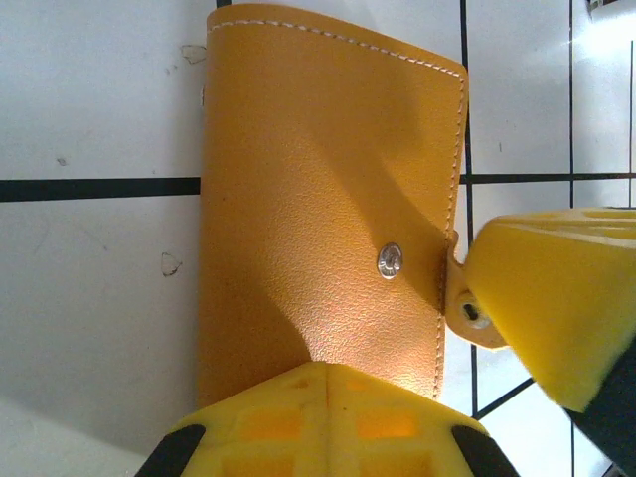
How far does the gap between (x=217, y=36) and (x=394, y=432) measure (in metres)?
0.08

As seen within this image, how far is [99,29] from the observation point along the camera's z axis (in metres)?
0.08

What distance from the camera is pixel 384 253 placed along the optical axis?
9.7cm

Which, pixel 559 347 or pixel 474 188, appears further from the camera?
pixel 474 188

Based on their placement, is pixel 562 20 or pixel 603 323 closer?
pixel 603 323

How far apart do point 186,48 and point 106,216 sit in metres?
0.04

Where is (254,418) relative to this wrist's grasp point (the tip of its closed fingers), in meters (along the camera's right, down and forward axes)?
(-0.013, -0.002, -0.023)

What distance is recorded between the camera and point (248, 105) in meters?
0.08

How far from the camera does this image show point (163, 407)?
0.09 meters

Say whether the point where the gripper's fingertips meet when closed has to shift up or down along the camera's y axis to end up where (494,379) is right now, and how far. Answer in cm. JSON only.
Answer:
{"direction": "down", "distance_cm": 2.7}

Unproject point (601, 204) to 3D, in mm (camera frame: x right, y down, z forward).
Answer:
(178, -23, 242)

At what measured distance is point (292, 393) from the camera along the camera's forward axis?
0.248ft

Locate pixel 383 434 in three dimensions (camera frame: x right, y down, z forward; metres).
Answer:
(0.012, 0.036, 0.072)

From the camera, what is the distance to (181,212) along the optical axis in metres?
0.09

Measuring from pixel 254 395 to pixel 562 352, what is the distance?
0.06 metres

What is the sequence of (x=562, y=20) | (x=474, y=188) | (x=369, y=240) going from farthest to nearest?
(x=562, y=20)
(x=474, y=188)
(x=369, y=240)

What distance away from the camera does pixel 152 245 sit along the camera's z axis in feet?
0.28

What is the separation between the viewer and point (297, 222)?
0.272 feet

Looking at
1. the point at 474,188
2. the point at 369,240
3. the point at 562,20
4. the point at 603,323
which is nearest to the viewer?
the point at 603,323

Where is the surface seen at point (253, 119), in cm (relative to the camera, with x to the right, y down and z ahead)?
(-1.2, -2.4, 7.7)

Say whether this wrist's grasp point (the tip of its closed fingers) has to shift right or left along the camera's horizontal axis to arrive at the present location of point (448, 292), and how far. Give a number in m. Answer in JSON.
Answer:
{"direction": "right", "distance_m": 0.035}

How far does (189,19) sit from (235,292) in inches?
2.45

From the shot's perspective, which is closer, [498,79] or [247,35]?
[247,35]

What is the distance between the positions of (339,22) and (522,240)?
6.0cm

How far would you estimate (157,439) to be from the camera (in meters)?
0.09

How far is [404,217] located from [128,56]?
0.07m

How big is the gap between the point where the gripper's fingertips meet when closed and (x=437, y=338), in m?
0.04
